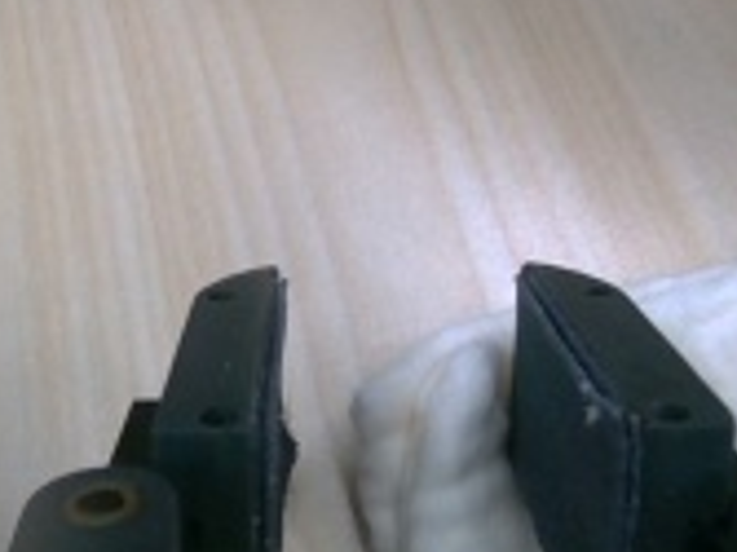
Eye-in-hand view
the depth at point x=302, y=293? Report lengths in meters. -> Around 0.13 meters
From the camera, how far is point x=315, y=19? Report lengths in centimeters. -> Around 15 centimeters
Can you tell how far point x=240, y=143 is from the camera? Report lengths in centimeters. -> Around 14 centimeters
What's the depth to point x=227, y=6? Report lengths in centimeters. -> Around 15 centimeters
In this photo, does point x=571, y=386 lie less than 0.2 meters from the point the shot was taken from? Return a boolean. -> True
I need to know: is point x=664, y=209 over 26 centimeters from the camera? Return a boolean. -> False
